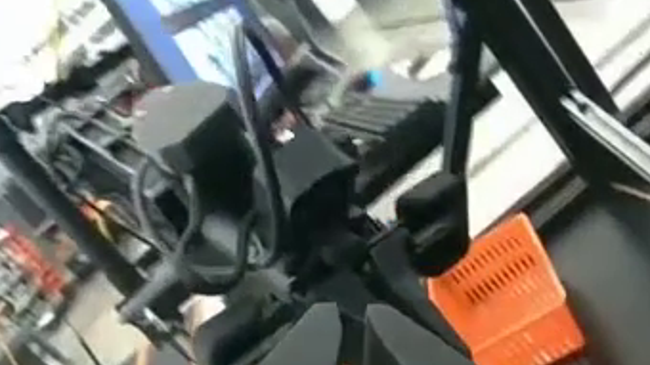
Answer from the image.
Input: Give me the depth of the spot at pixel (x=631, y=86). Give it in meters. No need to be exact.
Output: 0.75
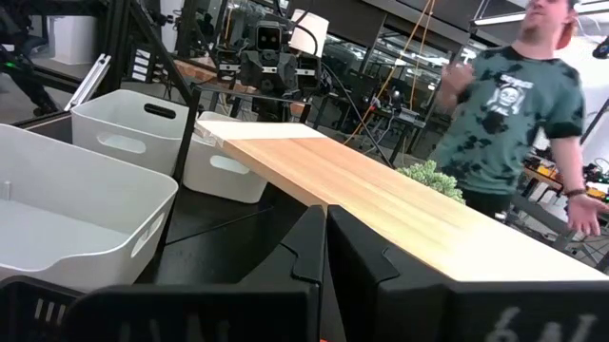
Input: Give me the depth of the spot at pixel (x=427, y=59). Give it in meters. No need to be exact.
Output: 4.23
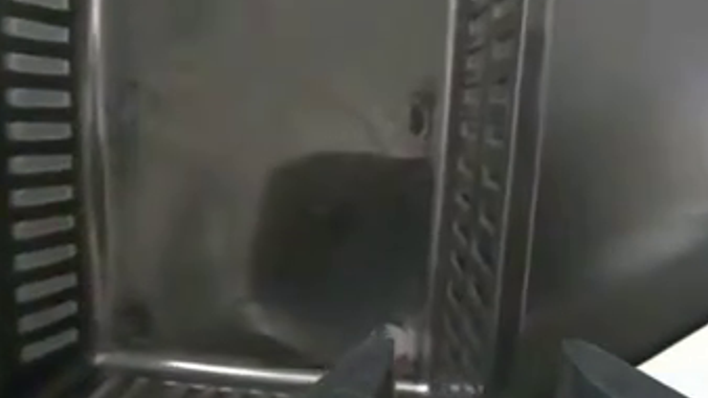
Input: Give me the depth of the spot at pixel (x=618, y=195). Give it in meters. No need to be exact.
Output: 0.15
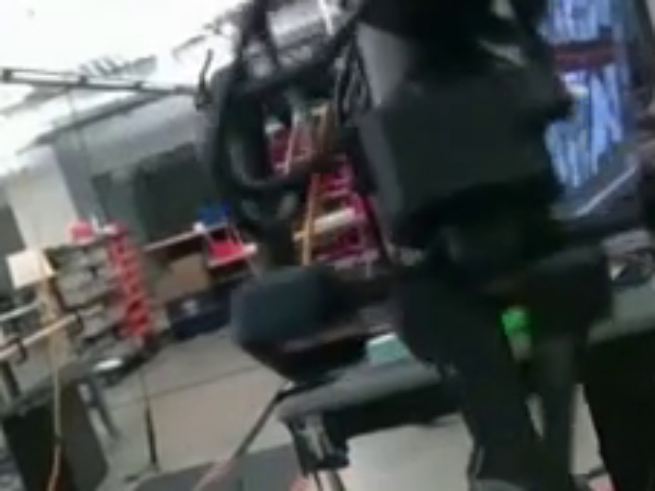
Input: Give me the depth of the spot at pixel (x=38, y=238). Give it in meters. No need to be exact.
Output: 5.26
